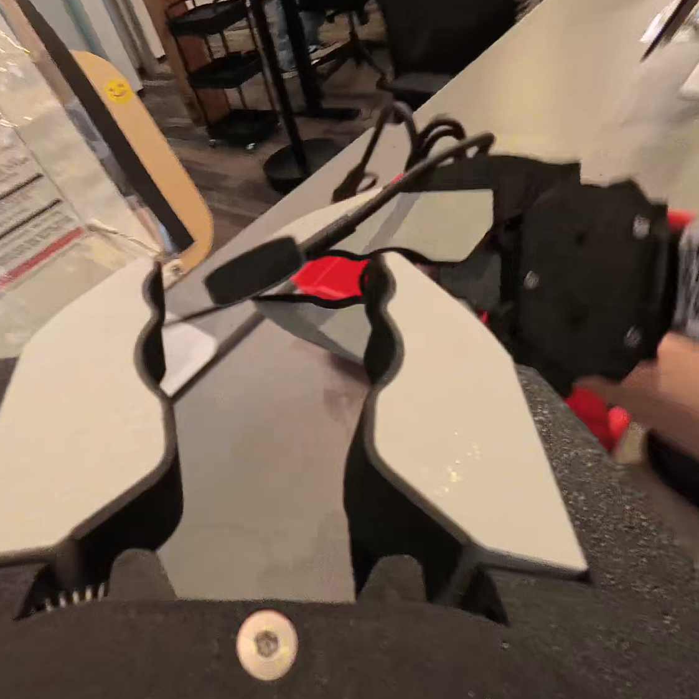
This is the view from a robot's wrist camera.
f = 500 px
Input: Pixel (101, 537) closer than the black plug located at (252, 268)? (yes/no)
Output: yes
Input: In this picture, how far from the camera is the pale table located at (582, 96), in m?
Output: 0.908
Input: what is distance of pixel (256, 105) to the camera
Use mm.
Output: 3070
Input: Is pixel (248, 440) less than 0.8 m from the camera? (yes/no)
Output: yes
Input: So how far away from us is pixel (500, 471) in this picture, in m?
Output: 0.078
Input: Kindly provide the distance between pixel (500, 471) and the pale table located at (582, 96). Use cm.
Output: 102.3
